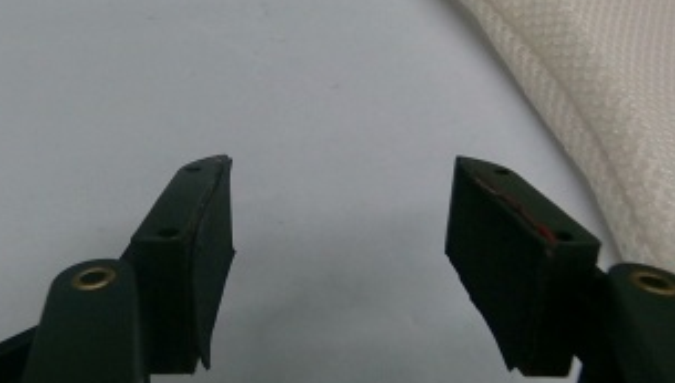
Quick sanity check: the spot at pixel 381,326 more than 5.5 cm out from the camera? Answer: Yes.
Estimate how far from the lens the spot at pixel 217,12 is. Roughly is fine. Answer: Close to 19 cm.
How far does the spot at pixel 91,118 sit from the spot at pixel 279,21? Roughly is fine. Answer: It's about 8 cm.
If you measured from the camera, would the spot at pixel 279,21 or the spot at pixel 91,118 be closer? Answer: Should be the spot at pixel 91,118.
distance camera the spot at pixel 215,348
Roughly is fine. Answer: Maybe 12 cm.
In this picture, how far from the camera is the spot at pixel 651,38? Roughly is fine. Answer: The spot at pixel 651,38 sits about 20 cm away.
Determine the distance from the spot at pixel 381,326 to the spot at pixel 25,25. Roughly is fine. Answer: The distance is about 17 cm.
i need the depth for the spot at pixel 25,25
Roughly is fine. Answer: That's 17 cm.
